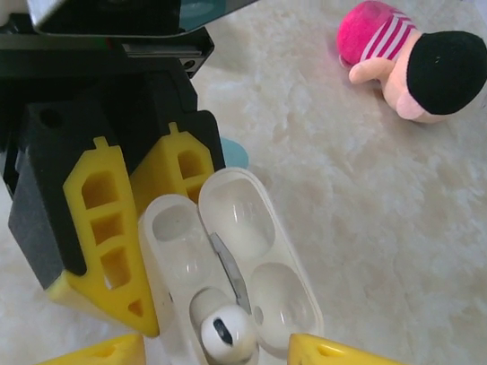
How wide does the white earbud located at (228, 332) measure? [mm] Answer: It's about 15 mm across.
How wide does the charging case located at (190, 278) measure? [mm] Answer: It's about 45 mm across.
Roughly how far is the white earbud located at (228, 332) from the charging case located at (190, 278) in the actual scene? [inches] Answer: roughly 0.8 in
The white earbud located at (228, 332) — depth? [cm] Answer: Around 9.6 cm.
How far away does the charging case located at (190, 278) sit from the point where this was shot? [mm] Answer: Roughly 105 mm.
